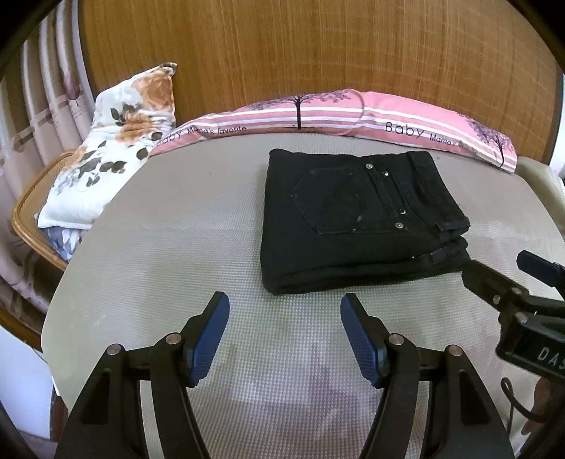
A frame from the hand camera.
Between the surface at 331,95 and the surface at 322,290, the nearer to the camera turns out to be the surface at 322,290.
Between the surface at 237,55 and the surface at 361,385, the nearer to the camera turns out to be the surface at 361,385.
Between the surface at 104,163 and the surface at 381,214, the nearer to the camera turns out to be the surface at 381,214.
